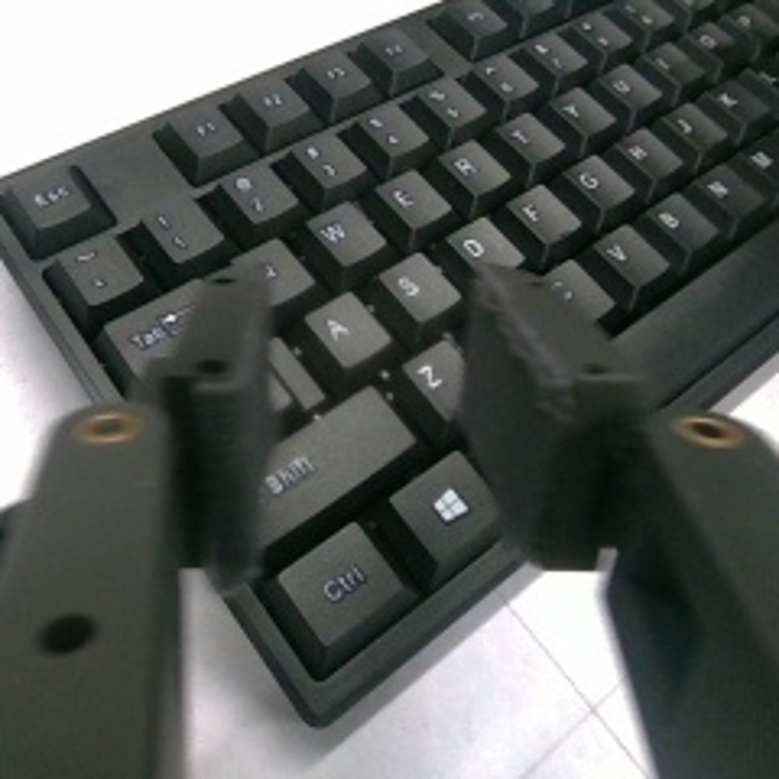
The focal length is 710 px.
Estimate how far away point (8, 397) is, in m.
0.145
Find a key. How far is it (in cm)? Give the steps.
Pixel: (339, 595)
Edge pixels: (289, 636), (381, 559)
Size in the image = sqrt((381 - 289)^2 + (636 - 559)^2) = 120 px
True size: about 2.0 cm
Depth = focal length * true size / size in the image = 710 * 2.0 / 120 = 11.8 cm
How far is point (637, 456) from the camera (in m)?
0.077
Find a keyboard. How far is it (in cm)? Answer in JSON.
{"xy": [692, 154], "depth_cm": 17.5}
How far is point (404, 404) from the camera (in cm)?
13.6
